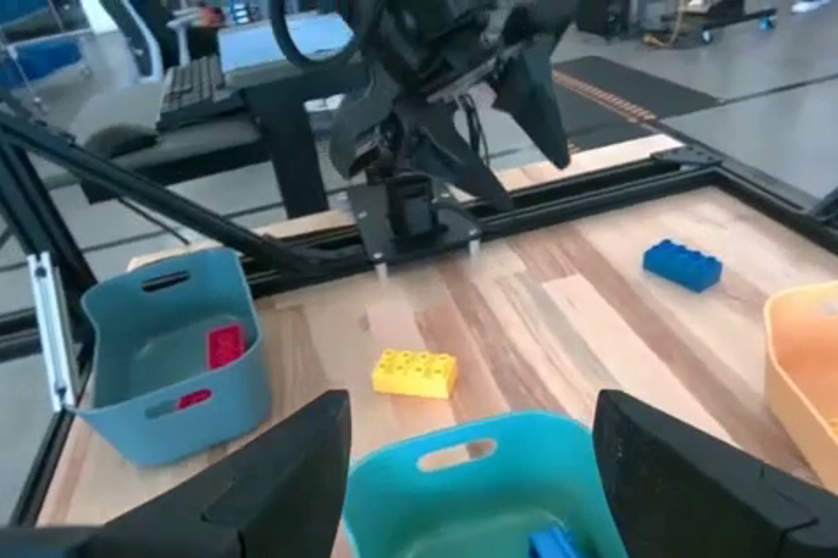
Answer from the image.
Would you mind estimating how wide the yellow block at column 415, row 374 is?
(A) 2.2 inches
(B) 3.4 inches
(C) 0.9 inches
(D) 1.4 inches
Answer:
D
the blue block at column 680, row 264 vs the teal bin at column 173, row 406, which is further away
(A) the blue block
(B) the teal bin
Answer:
A
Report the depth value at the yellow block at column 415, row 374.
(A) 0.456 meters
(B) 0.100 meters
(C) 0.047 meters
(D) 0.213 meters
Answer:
A
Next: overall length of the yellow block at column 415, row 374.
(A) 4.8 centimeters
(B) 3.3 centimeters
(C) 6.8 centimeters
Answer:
C
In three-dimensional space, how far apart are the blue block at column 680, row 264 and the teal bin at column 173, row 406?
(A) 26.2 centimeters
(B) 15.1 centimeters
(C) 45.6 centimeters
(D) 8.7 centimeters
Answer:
C
